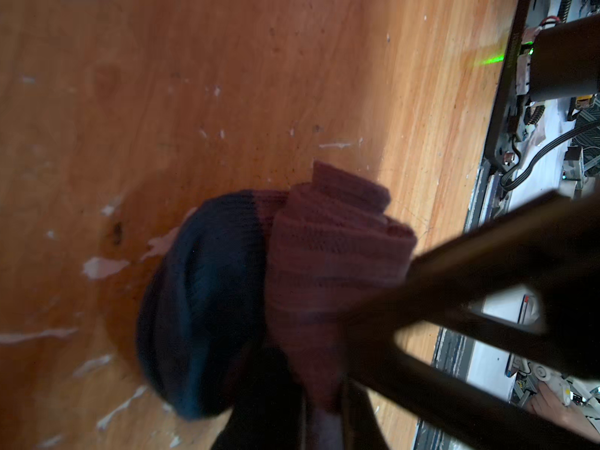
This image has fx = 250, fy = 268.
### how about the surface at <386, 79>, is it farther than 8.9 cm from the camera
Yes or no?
yes

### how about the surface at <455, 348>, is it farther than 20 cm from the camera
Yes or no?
yes

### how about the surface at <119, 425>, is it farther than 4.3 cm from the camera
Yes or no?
yes

